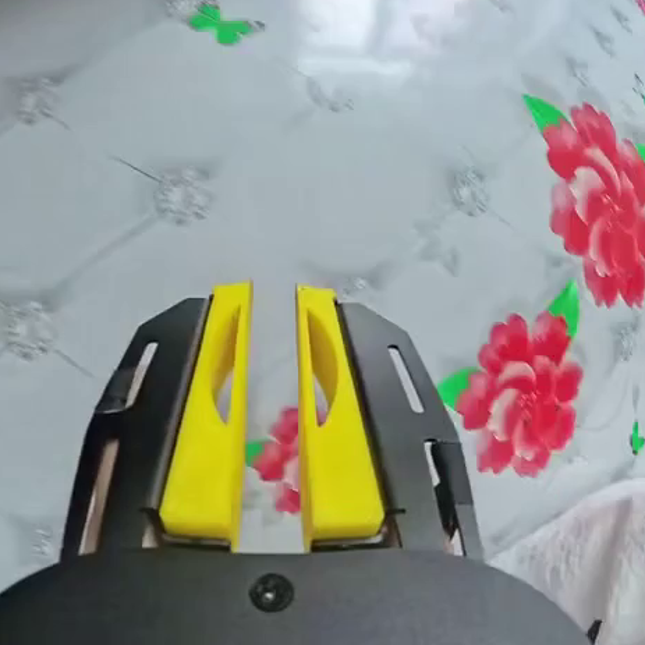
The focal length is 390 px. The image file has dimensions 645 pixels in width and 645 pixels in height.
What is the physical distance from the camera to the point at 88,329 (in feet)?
0.640

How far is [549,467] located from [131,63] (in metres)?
0.432

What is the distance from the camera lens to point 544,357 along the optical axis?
0.283 metres

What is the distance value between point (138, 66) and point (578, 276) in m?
0.367

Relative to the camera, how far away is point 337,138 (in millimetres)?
232

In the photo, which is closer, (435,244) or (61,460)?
(61,460)

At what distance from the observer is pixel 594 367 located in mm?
303

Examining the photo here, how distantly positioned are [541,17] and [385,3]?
197 mm

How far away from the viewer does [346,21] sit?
231 millimetres

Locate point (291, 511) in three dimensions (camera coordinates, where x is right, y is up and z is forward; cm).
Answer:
(-1.7, -11.9, 23.1)

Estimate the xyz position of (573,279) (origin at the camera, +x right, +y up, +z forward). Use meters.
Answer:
(0.210, 0.032, 0.292)

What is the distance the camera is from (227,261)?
21.6cm

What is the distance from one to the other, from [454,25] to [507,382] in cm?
28.5

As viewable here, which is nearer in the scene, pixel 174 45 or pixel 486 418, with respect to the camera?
pixel 174 45

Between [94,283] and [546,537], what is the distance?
404mm

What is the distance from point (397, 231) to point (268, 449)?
0.156 meters

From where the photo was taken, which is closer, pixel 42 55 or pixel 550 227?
pixel 42 55

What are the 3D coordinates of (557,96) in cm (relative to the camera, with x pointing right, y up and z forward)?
(22.4, 20.0, 29.1)

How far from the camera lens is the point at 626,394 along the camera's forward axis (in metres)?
0.321

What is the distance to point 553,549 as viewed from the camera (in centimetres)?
29.1

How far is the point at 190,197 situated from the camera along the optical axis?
209 millimetres
